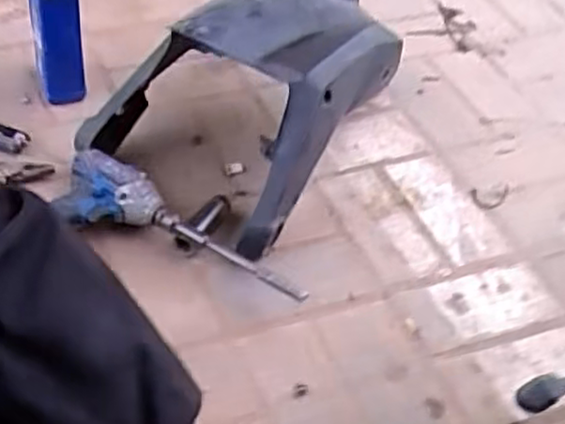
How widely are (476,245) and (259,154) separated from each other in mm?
291

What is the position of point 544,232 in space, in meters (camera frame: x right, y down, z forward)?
(0.318, 0.032, 0.951)

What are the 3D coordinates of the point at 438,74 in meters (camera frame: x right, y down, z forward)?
(0.218, -0.192, 1.120)

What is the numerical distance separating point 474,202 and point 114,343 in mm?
741

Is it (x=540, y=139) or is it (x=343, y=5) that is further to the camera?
(x=540, y=139)

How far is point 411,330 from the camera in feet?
2.65

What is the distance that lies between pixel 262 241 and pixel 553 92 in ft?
1.81

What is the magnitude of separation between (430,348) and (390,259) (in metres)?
0.12

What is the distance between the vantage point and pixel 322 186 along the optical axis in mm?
936

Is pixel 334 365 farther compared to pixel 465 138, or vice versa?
pixel 465 138

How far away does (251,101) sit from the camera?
3.272 feet

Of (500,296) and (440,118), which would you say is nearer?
(500,296)

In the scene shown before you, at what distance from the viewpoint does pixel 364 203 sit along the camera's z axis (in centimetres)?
91.8

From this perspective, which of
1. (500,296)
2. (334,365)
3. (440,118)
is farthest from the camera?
(440,118)

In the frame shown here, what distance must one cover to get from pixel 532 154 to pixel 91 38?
24.73 inches

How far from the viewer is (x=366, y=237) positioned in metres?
0.89

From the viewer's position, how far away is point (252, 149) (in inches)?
37.10

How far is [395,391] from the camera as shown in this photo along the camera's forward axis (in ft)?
2.50

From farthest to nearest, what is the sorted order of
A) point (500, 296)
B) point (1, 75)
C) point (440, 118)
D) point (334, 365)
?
point (440, 118) > point (1, 75) > point (500, 296) > point (334, 365)

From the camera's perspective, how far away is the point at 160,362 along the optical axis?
1.036 ft

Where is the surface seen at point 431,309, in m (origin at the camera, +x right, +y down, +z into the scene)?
(0.165, 0.114, 0.834)

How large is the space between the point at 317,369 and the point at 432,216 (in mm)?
282

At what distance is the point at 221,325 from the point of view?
0.77 metres
